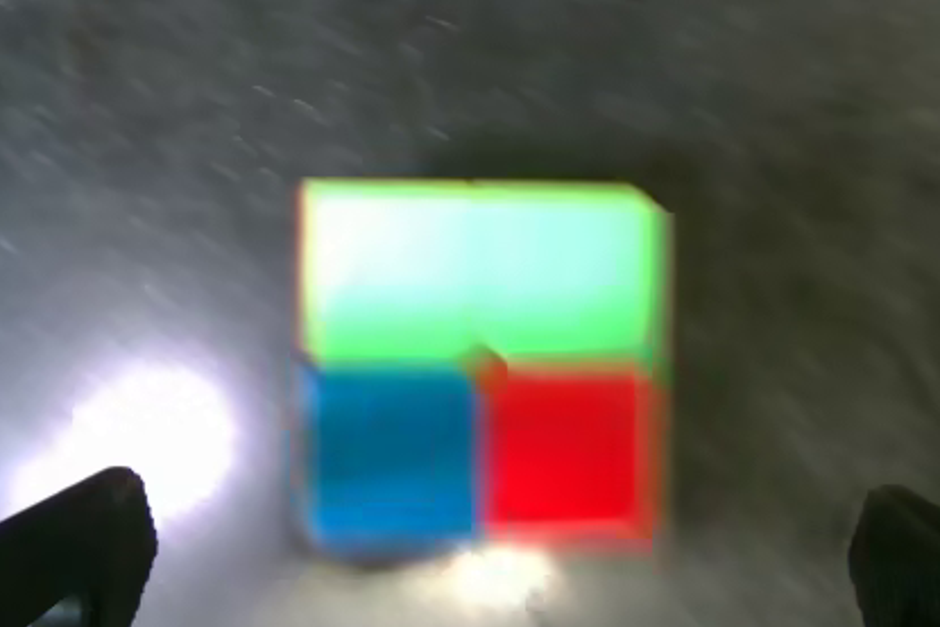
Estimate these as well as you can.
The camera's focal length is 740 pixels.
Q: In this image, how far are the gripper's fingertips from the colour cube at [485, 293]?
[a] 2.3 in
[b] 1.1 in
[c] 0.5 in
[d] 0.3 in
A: b
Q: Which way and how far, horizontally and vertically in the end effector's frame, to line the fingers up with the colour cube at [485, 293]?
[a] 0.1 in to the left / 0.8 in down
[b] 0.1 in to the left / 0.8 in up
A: b
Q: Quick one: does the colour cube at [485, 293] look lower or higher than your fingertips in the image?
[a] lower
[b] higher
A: b
